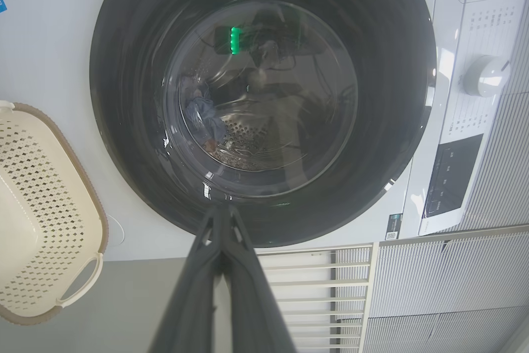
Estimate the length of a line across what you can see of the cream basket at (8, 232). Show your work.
Physical span: about 28.2 cm
Endpoints: (8, 102), (8, 320)
Apparent span = 320 - 102 = 218 px
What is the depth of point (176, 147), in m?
0.42
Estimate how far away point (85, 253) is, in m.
0.45
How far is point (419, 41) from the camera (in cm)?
27.5
